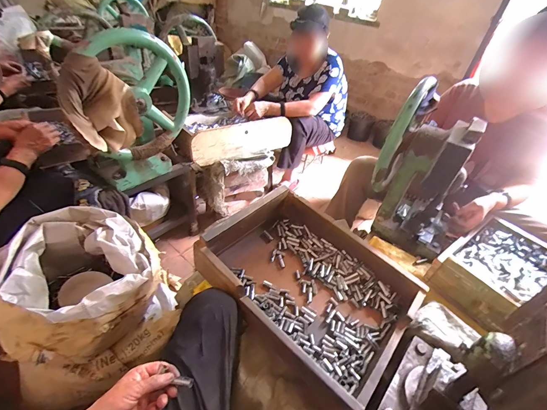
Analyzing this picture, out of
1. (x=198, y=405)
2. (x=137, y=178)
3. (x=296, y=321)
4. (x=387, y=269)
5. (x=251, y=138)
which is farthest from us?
(x=251, y=138)

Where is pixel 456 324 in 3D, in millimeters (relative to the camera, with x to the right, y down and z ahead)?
(442, 290, 664)

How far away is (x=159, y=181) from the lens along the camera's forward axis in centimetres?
108.4

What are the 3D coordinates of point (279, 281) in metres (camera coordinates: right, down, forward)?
(0.015, 0.196, 0.711)

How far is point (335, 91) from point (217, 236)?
129.9cm

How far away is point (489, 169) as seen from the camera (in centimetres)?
104.3

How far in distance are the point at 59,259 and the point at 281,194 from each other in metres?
0.72

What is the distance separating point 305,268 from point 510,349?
438mm

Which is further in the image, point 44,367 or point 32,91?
point 32,91

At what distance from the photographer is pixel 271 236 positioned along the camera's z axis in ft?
2.67

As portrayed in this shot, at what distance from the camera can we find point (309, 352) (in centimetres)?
59.6

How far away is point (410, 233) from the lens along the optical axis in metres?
0.92

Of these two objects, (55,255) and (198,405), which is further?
(55,255)

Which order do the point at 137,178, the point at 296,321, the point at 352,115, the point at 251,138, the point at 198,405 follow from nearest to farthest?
the point at 198,405
the point at 296,321
the point at 137,178
the point at 251,138
the point at 352,115

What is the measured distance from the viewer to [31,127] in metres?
0.88

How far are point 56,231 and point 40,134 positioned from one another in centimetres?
34.3

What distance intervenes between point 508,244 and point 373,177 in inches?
22.80

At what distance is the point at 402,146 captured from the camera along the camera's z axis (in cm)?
86.1

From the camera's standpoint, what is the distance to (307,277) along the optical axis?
2.404 ft

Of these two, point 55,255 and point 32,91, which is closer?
point 55,255

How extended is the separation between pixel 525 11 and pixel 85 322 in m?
2.25

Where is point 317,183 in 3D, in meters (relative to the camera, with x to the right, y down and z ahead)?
(0.334, -0.165, 2.067)

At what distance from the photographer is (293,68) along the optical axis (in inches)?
67.31
